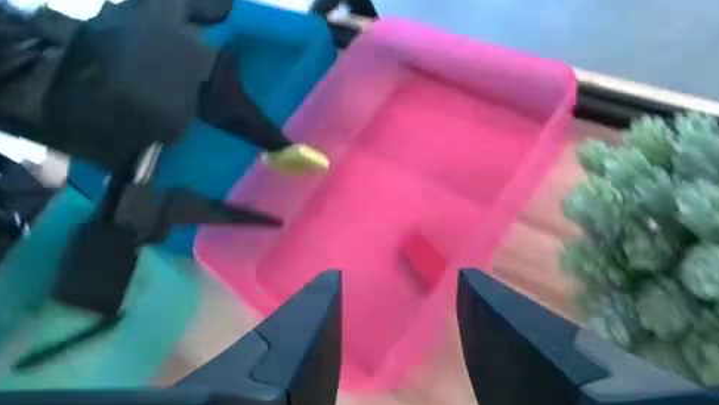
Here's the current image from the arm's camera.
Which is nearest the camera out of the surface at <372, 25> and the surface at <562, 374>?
the surface at <562, 374>
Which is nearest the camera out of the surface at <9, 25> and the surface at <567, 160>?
the surface at <9, 25>
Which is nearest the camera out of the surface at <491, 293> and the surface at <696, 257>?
the surface at <491, 293>
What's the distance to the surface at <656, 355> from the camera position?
approximately 19.6 cm
